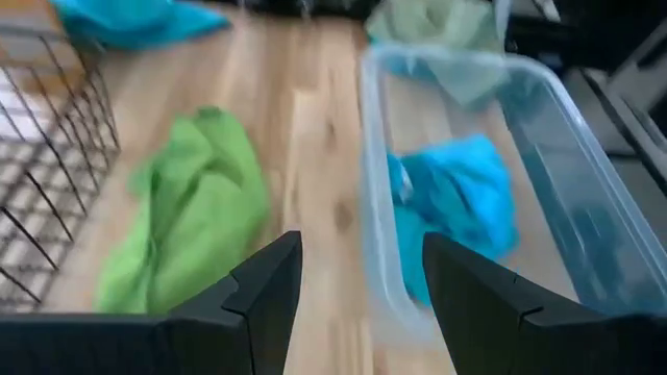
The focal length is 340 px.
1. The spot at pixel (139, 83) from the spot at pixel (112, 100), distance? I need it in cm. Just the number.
4.2
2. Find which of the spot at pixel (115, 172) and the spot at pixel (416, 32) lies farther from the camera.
spot at pixel (416, 32)
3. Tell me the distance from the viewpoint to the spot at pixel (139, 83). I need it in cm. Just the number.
45.0
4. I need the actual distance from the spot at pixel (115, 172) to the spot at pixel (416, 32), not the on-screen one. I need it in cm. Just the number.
44.4
